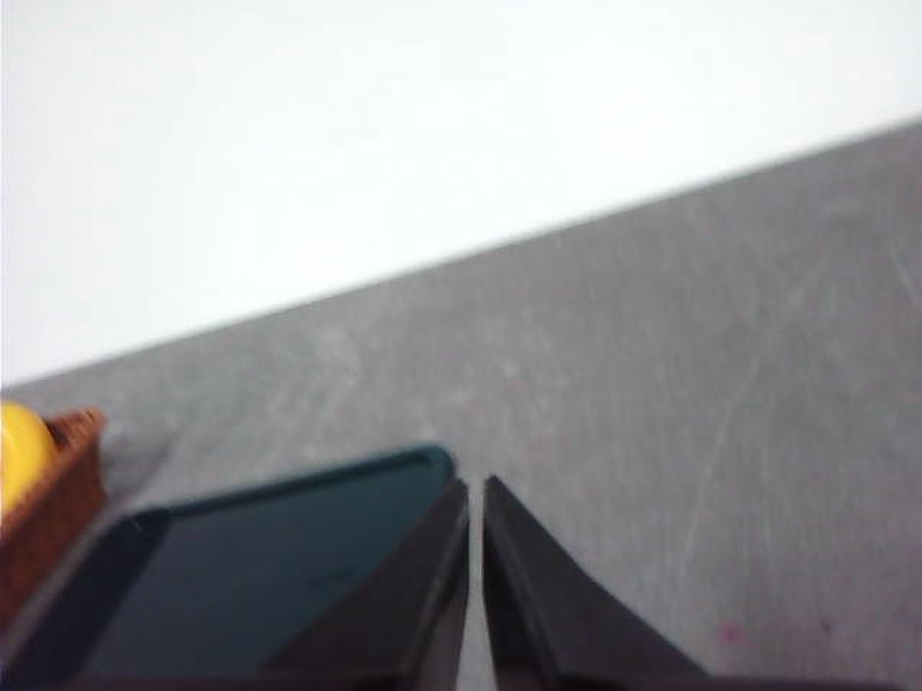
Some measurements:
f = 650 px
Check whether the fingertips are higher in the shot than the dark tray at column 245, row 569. yes
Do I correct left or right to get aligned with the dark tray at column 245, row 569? left
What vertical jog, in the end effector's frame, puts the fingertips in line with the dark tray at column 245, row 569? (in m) down 0.198
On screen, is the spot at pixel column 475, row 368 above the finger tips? yes
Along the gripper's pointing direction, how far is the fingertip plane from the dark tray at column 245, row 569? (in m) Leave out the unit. 0.215
